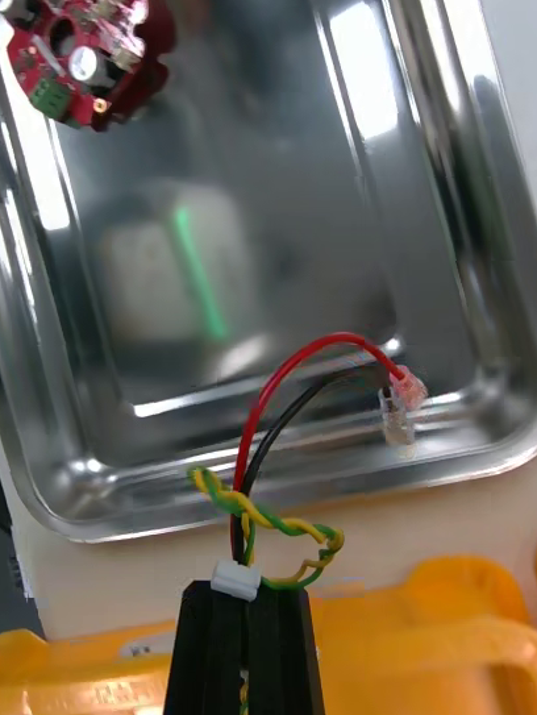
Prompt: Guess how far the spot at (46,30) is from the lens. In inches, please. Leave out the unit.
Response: 10.0

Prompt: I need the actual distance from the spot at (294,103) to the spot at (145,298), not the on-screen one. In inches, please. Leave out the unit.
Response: 4.7

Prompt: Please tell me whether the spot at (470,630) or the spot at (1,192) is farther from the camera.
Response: spot at (1,192)

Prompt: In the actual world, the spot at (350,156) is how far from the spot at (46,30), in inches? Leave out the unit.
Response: 6.6

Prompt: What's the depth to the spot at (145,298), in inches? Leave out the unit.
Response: 10.5

